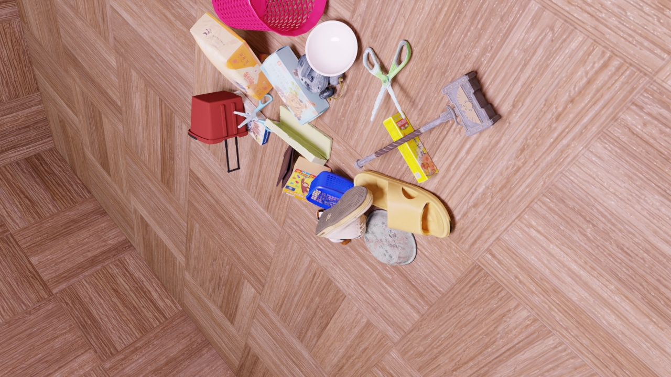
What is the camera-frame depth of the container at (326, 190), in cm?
118.9
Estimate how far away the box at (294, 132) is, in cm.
123.1
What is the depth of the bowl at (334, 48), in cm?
99.8
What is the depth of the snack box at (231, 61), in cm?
117.4
